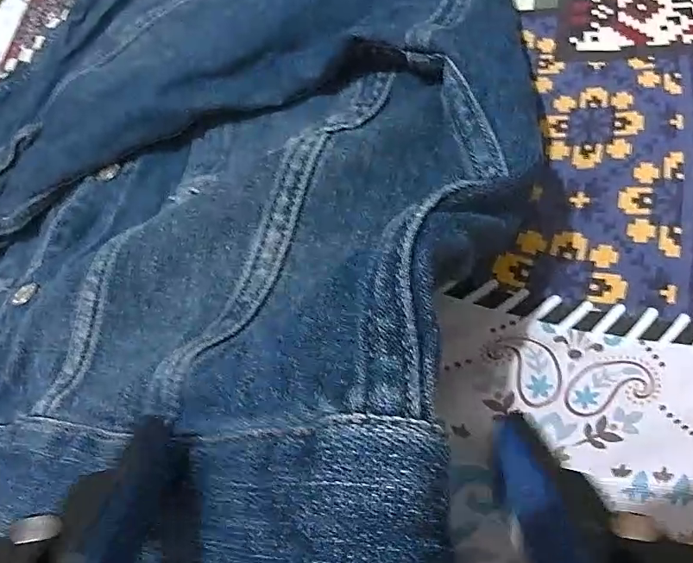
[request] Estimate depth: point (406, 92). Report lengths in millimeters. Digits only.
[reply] 216
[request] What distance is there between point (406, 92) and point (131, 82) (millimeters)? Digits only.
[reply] 181
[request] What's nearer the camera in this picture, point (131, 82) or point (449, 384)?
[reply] point (449, 384)
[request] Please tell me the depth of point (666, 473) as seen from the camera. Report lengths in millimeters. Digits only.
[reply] 108
